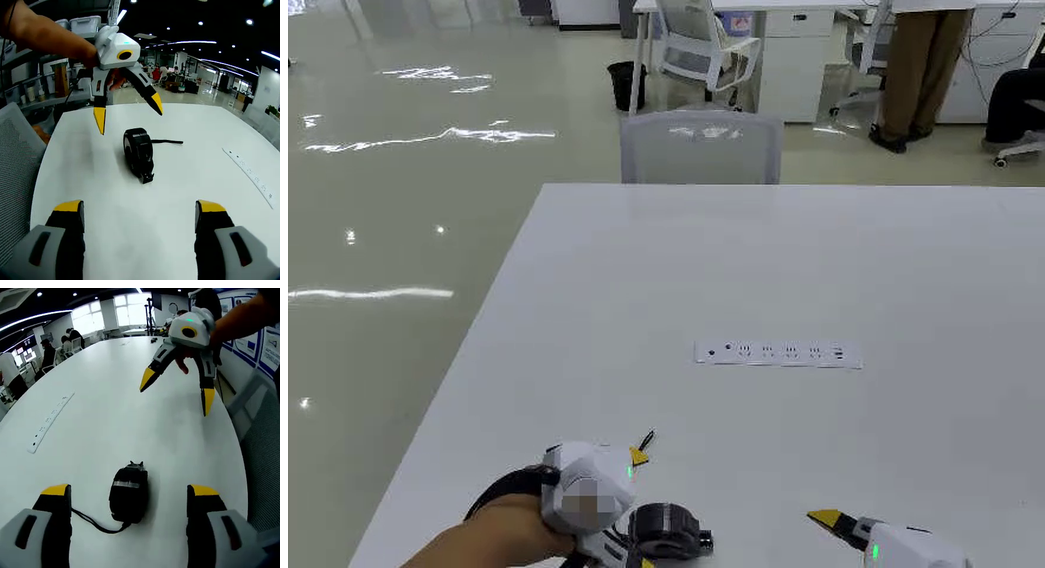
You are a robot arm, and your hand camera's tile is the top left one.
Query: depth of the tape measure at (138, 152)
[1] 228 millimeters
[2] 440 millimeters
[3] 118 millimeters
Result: [1]
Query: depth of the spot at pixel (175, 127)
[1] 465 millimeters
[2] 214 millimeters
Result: [1]
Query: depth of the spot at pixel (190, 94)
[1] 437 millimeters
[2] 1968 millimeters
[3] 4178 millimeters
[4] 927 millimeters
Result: [3]
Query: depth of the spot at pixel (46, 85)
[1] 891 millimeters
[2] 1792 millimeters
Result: [1]
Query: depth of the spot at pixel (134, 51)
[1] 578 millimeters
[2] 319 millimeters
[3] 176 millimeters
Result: [3]
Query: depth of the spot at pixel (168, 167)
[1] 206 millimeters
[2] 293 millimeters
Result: [2]
